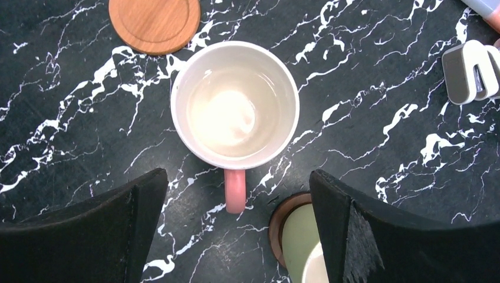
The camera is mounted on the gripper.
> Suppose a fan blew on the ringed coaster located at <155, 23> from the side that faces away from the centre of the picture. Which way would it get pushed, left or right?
Right.
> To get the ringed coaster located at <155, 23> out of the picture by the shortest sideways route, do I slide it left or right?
Left.
